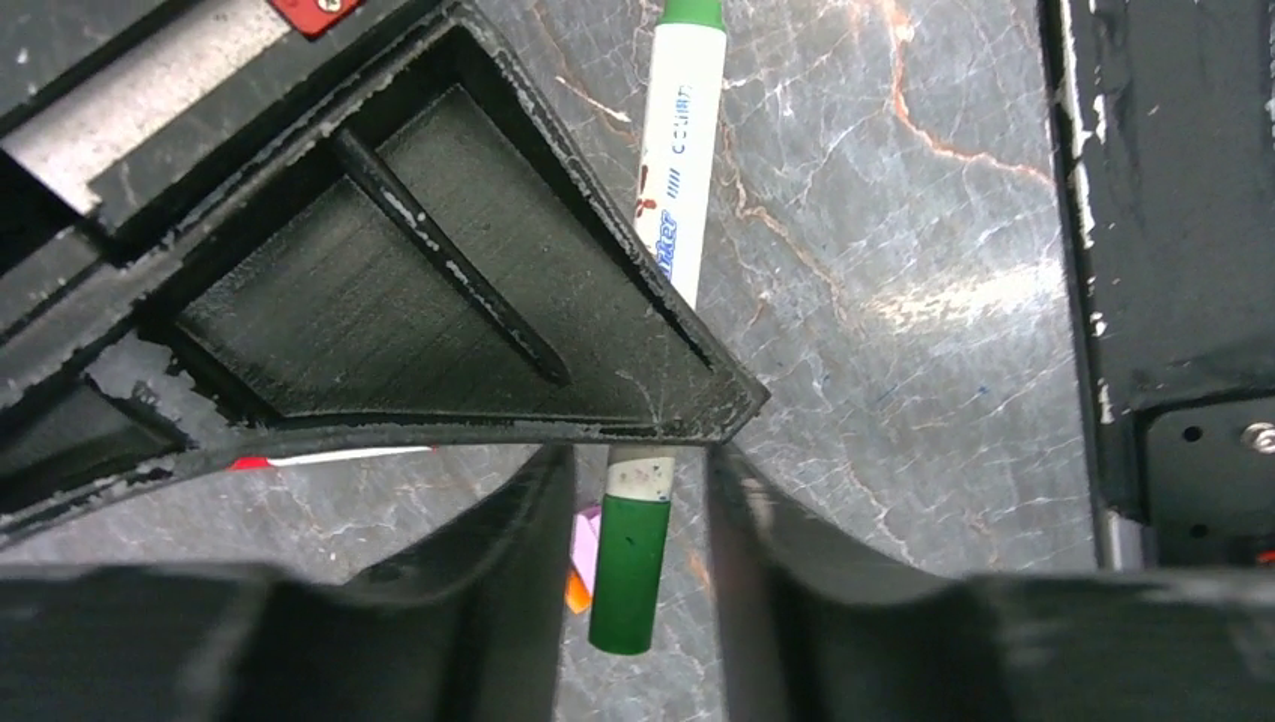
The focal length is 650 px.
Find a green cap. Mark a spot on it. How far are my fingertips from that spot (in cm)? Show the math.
Where the fingertips would meet: at (639, 444), depth: about 14.9 cm
Green cap: at (635, 519), depth: about 11.9 cm
Forward = object depth - fingertip depth = 11.9 - 14.9 = -3.0 cm
Right of the fingertips: about 0.0 cm
Down from the fingertips: about 1.0 cm
Total distance = sqrt(forward^2 + right^2 + down^2) = sqrt((-3.0)^2 + 0.0^2 + 1.0^2) = 3.2 cm
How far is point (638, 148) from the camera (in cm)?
25.6
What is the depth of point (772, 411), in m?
0.27
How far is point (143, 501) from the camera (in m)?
0.35
